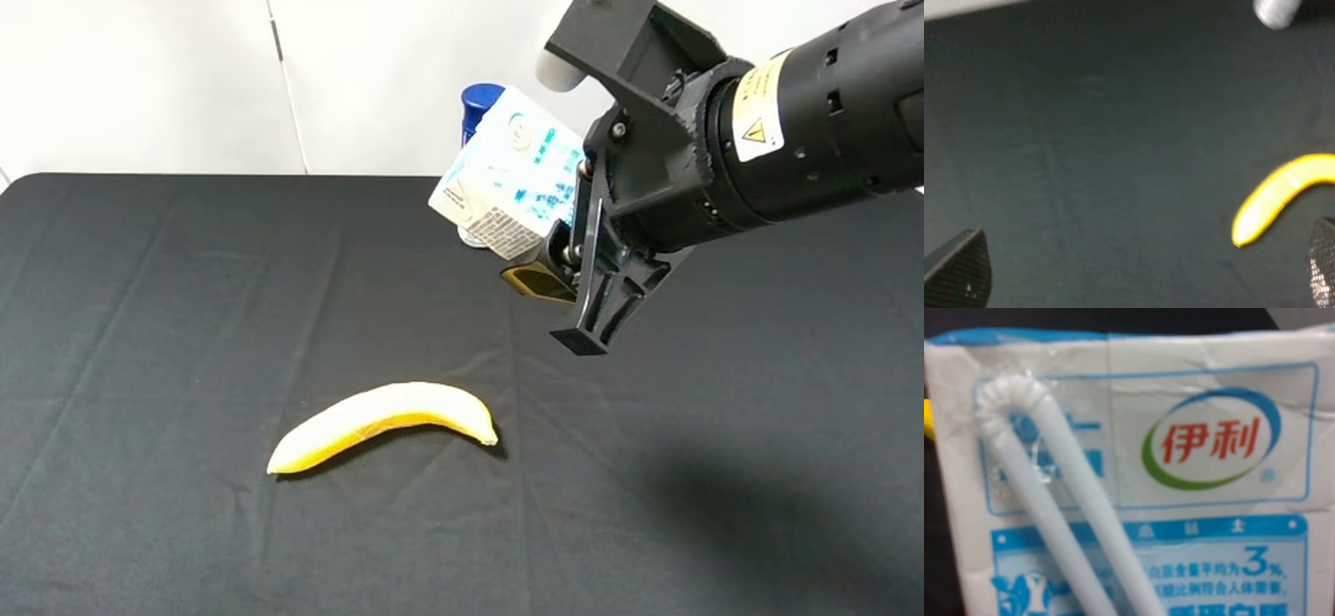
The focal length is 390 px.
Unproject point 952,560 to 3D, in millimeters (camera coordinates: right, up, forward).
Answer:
(-135, -74, 302)

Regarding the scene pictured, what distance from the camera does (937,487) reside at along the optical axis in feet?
1.042

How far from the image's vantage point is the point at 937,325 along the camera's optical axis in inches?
14.92

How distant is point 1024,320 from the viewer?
411mm

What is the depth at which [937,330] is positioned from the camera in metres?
0.377

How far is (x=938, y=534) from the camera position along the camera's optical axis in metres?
0.306

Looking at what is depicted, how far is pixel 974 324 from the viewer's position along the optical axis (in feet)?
1.302

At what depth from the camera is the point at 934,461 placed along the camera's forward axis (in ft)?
1.060

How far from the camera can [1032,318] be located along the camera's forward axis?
0.413 meters

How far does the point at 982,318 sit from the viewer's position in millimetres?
402
